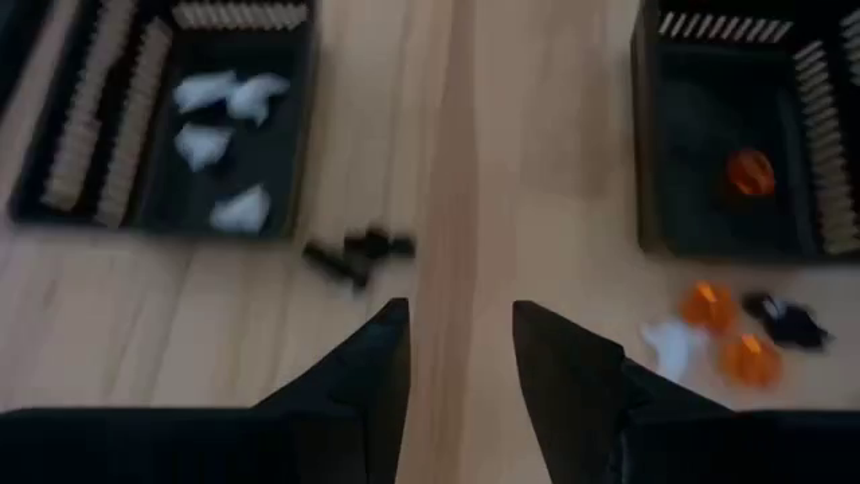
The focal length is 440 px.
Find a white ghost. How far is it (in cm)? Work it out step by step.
Pixel: (264, 86)
Endpoints: (239, 118), (272, 74)
Size in pixels = √((272 − 239)² + (118 − 74)²) = 55 px
Real size ≈ 3.2 cm
Distance = focal length × real size ÷ size in pixels = 440 × 3.2 ÷ 55 = 25.6 cm
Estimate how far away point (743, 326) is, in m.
0.204
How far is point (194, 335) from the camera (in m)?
0.211
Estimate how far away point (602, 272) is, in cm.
21.4
